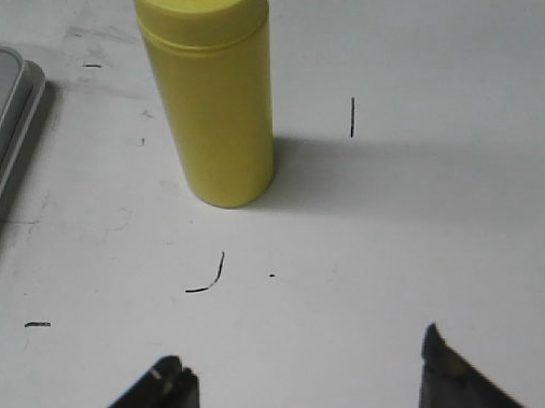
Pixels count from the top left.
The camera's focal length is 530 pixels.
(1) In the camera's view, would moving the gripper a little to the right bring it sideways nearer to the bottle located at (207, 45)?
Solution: no
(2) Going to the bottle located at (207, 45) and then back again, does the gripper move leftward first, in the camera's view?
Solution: yes
